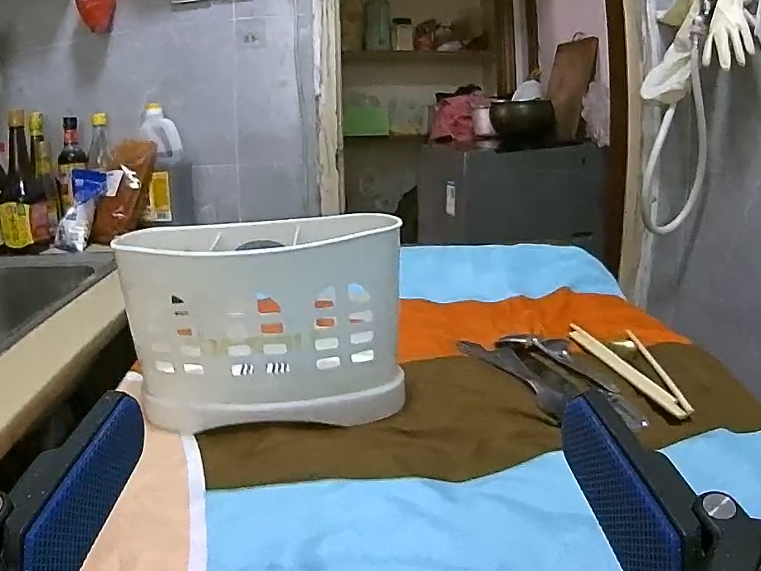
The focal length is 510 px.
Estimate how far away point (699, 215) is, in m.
0.963
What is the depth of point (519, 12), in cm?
203.0
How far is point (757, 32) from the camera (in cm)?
63.0
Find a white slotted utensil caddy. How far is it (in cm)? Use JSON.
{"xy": [266, 324], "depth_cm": 29.6}
